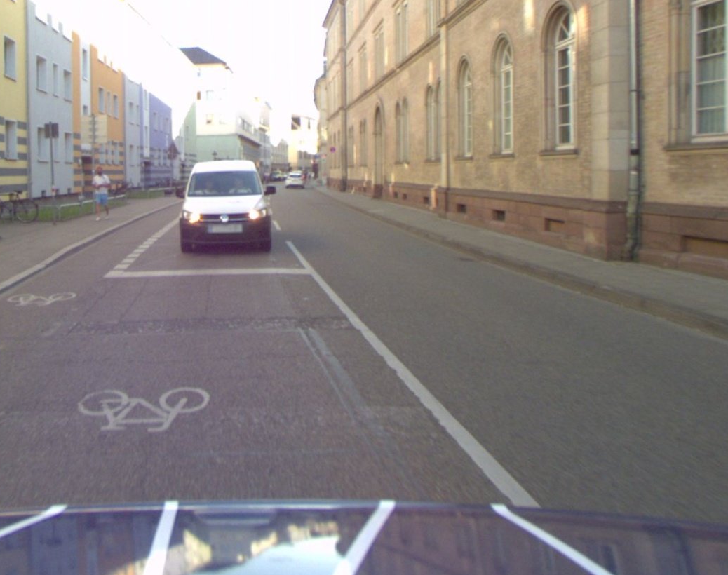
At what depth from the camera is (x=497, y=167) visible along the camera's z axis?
1648cm

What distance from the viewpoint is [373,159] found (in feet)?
116

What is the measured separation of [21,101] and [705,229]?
63.2 feet

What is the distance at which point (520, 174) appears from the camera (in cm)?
1512

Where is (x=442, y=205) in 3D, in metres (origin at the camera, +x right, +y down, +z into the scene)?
(2.13, -2.53, 20.74)

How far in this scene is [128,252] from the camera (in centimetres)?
1295

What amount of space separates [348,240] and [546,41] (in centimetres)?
583

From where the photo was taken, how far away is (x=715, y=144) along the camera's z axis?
10404 mm

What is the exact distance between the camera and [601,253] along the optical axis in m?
11.7

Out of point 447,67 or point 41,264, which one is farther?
point 447,67

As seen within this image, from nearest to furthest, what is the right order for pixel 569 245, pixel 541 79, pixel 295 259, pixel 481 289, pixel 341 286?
pixel 341 286
pixel 481 289
pixel 295 259
pixel 569 245
pixel 541 79

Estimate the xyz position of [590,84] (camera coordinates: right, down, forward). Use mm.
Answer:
(3629, -3491, 11986)

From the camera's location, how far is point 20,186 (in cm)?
1971

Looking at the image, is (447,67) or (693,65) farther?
(447,67)

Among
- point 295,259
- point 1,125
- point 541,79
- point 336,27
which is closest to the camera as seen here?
point 295,259

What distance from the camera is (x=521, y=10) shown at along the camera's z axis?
14.5m

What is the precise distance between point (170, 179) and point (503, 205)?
110 feet

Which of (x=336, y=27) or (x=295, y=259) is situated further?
(x=336, y=27)

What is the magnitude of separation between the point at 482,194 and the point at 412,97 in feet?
32.3

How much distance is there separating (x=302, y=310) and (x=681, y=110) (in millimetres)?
6469

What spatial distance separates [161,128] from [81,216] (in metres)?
29.1

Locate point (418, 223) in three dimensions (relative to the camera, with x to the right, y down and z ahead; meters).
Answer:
(1.37, -1.90, 19.64)

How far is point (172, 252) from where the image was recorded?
42.3ft
